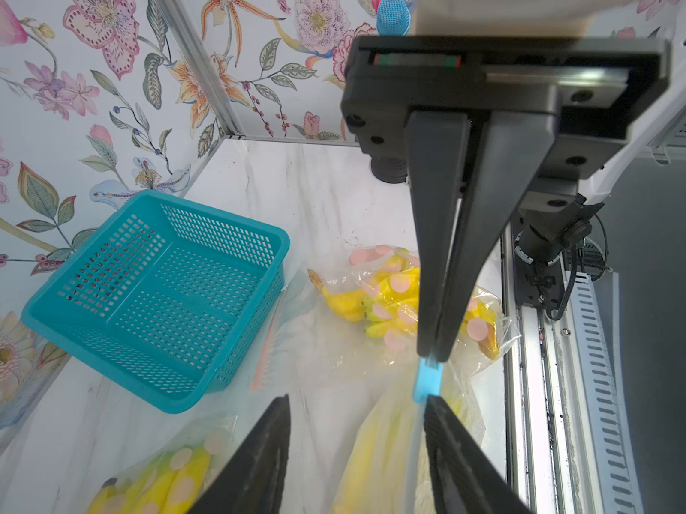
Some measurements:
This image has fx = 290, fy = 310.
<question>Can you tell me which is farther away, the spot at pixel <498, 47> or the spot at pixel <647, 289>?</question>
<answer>The spot at pixel <647, 289>.</answer>
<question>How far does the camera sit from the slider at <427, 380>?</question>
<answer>3.9 in.</answer>
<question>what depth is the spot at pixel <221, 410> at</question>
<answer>17.3 in.</answer>
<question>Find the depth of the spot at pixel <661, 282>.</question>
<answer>16.7 in.</answer>
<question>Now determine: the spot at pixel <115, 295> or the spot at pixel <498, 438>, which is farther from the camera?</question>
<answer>The spot at pixel <115, 295>.</answer>
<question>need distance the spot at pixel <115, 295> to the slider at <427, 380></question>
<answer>25.0 in.</answer>
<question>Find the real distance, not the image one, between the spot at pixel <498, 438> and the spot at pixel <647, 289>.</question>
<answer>12.9 in.</answer>
